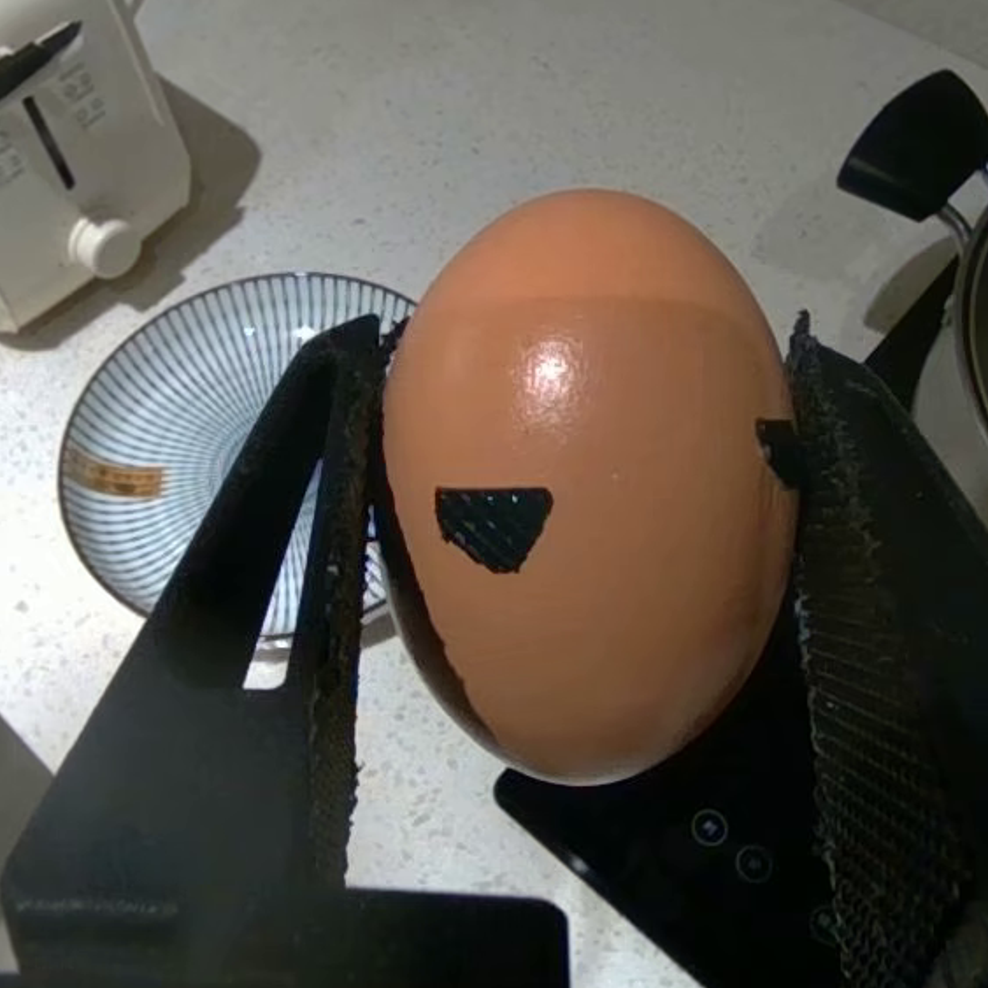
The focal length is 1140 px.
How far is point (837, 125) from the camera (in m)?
0.611
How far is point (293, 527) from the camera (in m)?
0.098
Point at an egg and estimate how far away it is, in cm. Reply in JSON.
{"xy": [590, 511], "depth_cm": 9.2}
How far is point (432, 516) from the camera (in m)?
0.098
